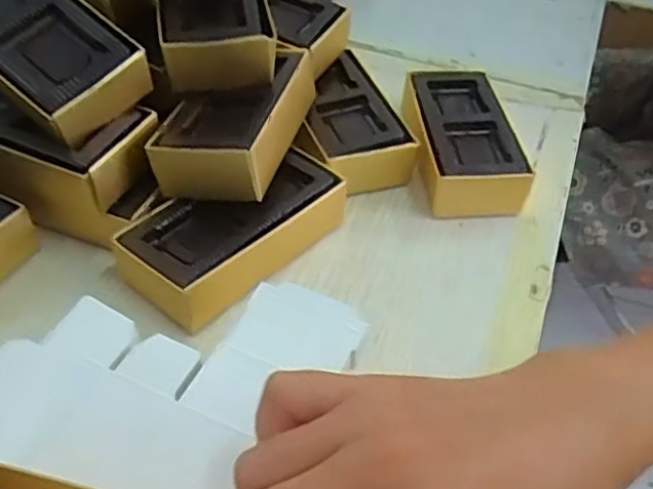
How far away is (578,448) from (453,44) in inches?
17.69

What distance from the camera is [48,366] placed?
26.9 centimetres

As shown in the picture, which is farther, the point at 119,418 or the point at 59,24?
the point at 59,24

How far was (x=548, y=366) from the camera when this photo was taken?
0.218 metres

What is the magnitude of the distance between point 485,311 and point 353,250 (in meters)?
0.079

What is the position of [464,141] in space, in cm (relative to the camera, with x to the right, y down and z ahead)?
(8.4, -6.3, 40.9)

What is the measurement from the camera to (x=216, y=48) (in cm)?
34.9

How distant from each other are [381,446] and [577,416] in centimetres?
6.7

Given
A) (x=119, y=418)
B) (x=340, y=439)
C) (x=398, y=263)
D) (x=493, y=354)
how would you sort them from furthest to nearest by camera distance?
1. (x=398, y=263)
2. (x=493, y=354)
3. (x=119, y=418)
4. (x=340, y=439)

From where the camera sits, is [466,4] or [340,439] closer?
[340,439]

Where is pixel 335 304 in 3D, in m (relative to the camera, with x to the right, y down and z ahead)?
(0.004, 0.027, 0.293)

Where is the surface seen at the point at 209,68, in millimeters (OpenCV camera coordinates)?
(-61, -92, 357)

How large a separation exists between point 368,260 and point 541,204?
0.117m

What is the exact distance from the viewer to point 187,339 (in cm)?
33.2

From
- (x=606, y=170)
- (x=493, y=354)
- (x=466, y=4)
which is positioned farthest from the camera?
(x=606, y=170)

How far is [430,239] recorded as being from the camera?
0.385 metres

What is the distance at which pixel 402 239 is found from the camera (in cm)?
38.3

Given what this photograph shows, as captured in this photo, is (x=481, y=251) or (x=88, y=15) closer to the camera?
(x=88, y=15)

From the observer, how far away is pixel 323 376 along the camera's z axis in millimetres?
207

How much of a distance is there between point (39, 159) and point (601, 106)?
782 mm

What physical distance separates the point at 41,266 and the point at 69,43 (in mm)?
116

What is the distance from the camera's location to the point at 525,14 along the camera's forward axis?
1.951 feet

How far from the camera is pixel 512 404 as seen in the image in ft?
0.656
